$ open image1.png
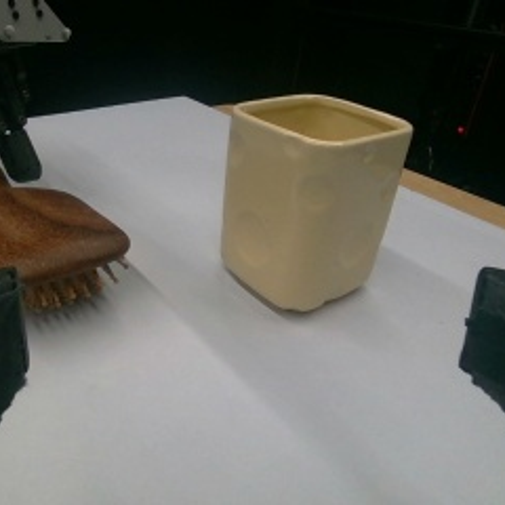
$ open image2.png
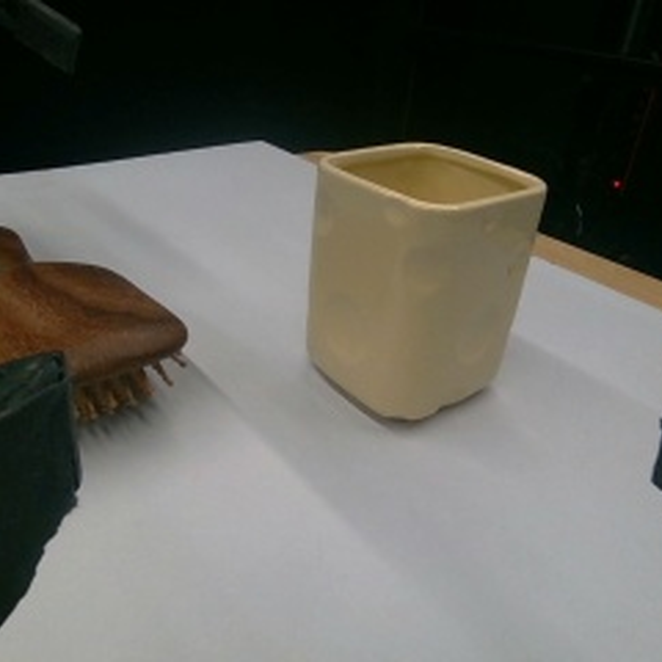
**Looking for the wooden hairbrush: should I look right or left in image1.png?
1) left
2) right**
1) left

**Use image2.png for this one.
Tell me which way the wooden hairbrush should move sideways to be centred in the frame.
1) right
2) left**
1) right

